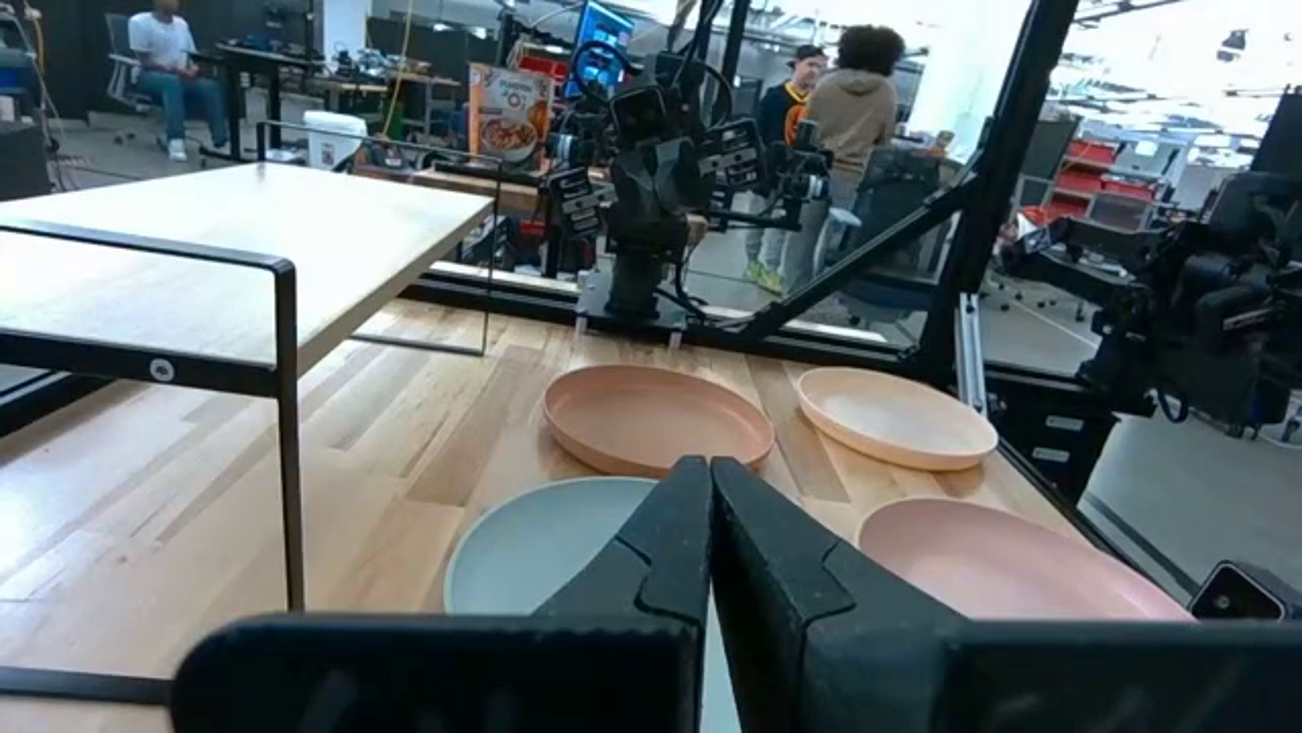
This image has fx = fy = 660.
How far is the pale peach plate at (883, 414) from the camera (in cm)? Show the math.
Real span ≈ 18.8 cm
Edges: (797, 392), (993, 448)
Apparent span = √((993 − 797)² + (448 − 392)²) = 204 px
Distance from the camera = focal length × real span ÷ apparent span = 660 × 18.8 ÷ 204 = 60.8 cm
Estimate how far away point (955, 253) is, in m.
0.781
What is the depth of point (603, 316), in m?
0.757
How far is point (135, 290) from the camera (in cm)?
27.0
